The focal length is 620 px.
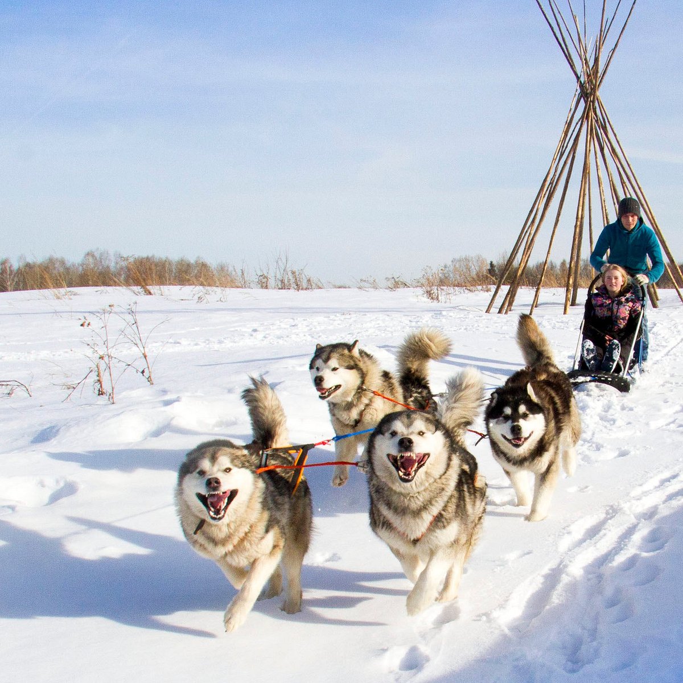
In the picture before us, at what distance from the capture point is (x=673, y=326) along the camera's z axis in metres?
9.19

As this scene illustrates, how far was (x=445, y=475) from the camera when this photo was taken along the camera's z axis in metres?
2.62

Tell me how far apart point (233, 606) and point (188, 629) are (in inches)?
9.4

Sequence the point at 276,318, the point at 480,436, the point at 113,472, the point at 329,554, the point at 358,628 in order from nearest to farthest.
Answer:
the point at 358,628, the point at 329,554, the point at 113,472, the point at 480,436, the point at 276,318

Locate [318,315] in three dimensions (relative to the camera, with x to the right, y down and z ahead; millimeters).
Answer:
(-448, -503, 11953)

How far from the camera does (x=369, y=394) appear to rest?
14.0 ft

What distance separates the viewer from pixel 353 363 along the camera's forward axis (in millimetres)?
4316

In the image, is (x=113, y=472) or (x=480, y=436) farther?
(x=480, y=436)

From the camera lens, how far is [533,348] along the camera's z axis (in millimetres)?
4527

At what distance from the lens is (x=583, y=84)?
10.6 meters

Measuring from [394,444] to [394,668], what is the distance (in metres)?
0.82

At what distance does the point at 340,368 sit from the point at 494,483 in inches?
49.7

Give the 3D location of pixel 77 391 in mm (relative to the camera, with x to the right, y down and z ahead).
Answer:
(-2868, 540, 6676)

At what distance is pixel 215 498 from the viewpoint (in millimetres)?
2400

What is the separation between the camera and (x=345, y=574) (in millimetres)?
2854

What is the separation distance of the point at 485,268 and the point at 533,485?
1429cm

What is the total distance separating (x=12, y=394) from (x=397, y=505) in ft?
18.0

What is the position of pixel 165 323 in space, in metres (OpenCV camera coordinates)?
(-3.24, -0.33, 11.35)

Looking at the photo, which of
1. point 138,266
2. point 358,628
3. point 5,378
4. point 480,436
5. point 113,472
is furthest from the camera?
point 138,266

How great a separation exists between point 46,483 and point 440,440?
8.16 ft

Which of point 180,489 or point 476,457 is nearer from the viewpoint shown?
point 180,489

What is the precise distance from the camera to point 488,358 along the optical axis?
292 inches

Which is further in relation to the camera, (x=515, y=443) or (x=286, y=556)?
(x=515, y=443)
